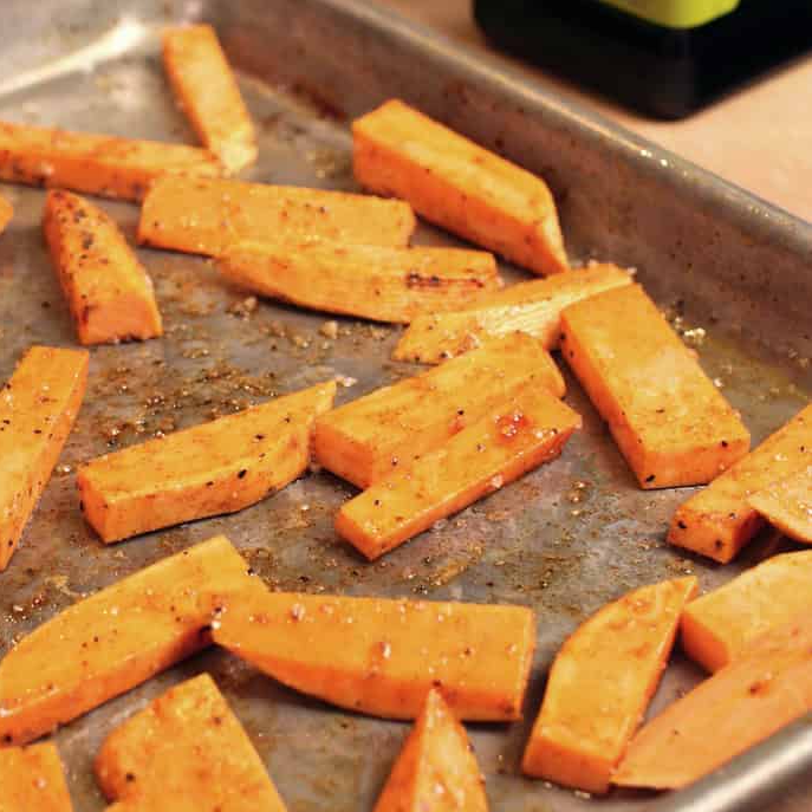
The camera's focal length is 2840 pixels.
How wide does the sweet potato wedge seen at (387, 650) measure? (Unit: centimeters) Just the number.
2.9
Find the depth of the sweet potato wedge seen at (387, 650). (Unit: centimeters) Just the number.
69.2
What's the end-to-end length of the sweet potato wedge seen at (387, 650)? (Unit: centimeters) Just the number.
7.7
